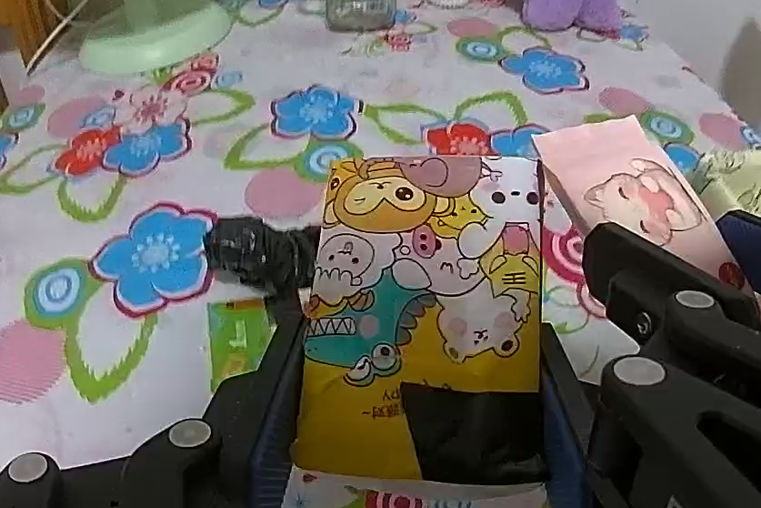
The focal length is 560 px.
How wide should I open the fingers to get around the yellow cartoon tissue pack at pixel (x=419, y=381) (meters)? 0.044 meters
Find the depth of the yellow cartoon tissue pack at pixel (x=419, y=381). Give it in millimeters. 96 millimeters
